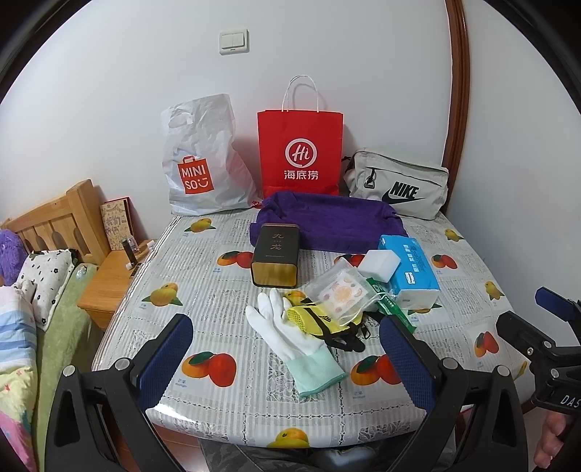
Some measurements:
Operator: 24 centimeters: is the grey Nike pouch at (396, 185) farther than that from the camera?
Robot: yes
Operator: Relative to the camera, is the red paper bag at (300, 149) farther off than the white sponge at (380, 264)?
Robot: yes
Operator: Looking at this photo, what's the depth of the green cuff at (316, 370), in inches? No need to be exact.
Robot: 11 inches
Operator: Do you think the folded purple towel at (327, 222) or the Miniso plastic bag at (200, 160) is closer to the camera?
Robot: the Miniso plastic bag
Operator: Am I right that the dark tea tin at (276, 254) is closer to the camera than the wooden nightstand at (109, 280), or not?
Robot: yes
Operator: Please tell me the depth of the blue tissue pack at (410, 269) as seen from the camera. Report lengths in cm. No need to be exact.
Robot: 36 centimeters
